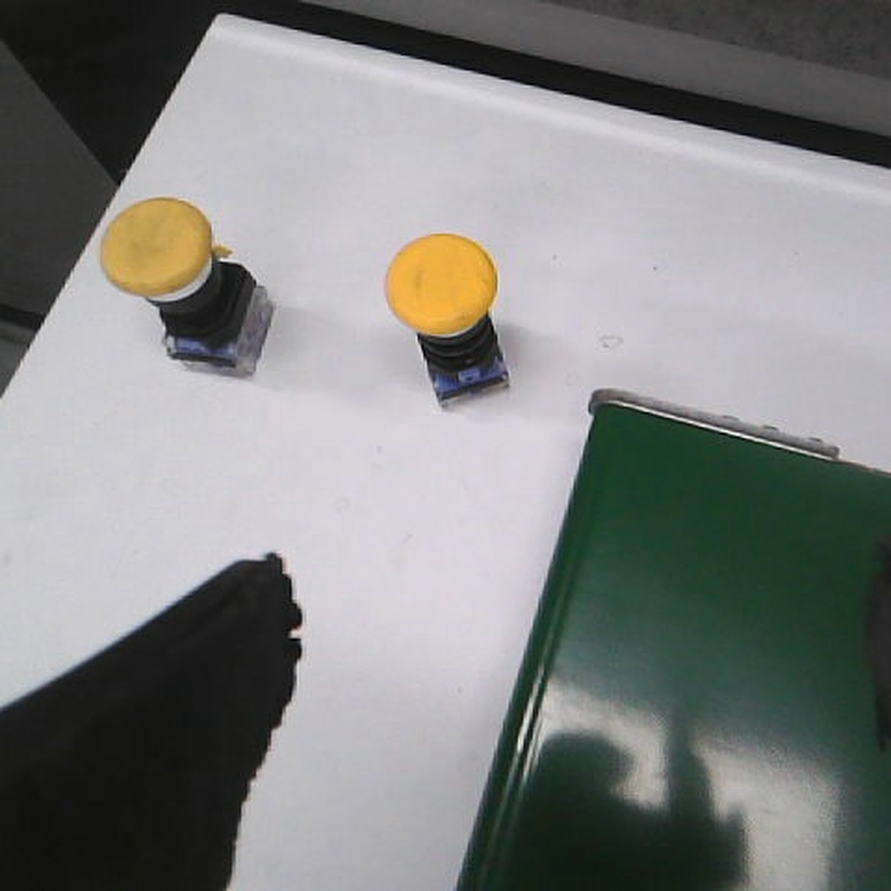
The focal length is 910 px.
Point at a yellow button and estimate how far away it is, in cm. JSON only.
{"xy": [440, 283], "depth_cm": 30.5}
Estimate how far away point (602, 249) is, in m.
0.39
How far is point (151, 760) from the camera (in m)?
0.08
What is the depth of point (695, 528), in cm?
28.1
